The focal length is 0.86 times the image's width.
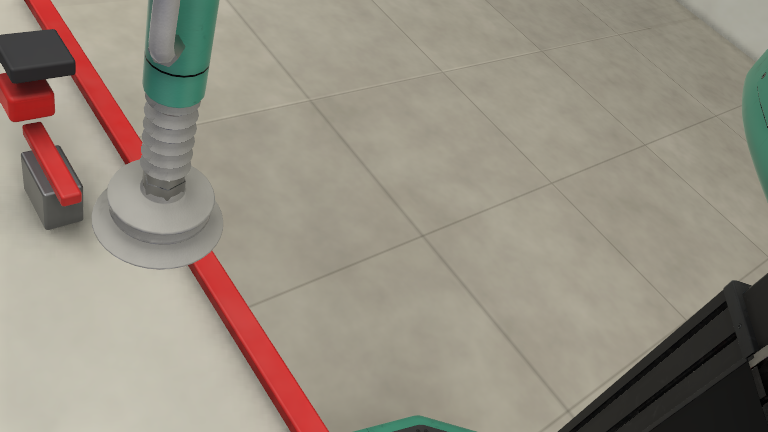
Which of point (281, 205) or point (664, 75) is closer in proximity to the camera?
point (281, 205)

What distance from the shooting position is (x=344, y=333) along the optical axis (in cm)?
159.0

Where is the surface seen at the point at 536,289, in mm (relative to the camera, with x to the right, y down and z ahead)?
(433, 209, 1890)

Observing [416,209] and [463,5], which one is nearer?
[416,209]

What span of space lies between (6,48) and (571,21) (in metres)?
2.925

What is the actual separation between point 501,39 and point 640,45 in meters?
0.839

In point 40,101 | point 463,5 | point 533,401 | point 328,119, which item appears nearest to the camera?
point 40,101

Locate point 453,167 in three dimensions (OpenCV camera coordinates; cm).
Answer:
(22.3, -15.5, 213.4)

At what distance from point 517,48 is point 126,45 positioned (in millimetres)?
1554

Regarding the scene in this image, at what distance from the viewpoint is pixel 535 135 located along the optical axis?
2.402m

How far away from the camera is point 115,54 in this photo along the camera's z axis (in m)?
1.985

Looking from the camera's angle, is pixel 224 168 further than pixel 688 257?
No

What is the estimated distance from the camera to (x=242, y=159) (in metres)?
1.864

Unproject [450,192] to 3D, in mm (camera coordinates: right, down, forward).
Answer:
(205, -72, 2049)

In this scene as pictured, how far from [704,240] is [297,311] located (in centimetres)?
150.2

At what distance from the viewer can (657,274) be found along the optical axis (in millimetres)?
2102

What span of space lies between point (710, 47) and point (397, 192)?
235.1 cm

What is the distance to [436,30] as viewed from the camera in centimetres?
267.6

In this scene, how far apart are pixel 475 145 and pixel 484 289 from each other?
0.610 metres

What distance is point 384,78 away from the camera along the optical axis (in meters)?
2.340

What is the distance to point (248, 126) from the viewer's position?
1.960m

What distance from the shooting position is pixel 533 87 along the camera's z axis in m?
2.620

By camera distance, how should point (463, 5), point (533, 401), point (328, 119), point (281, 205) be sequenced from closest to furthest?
point (533, 401) → point (281, 205) → point (328, 119) → point (463, 5)
